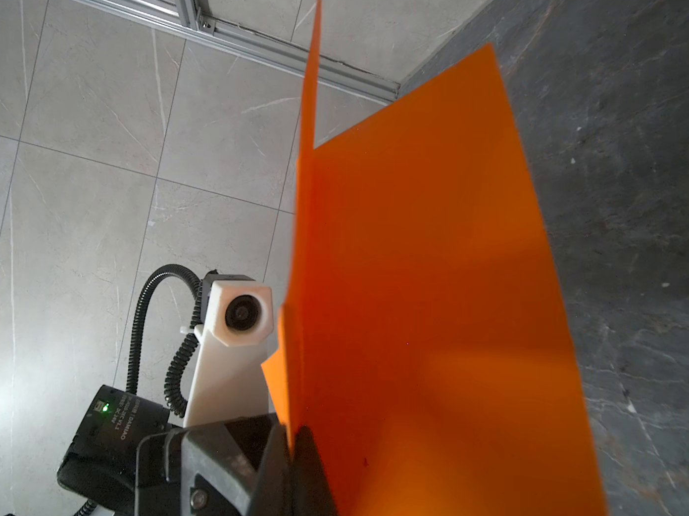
| the surface at 124,190 to the surface at 325,48 dist (m) | 0.470 |
| the surface at 124,365 camera range (m) | 0.603 |
| the surface at 325,48 z distance from camera (m) | 0.645 |
| the surface at 234,368/the surface at 151,111 farther from lens | surface at 151,111 |
| the surface at 177,5 vs the surface at 238,96 closest | surface at 177,5 |
| line length the surface at 238,96 to the surface at 124,365 (m) | 0.554 |
| the surface at 234,368 to the surface at 151,111 dist (m) | 0.620 |
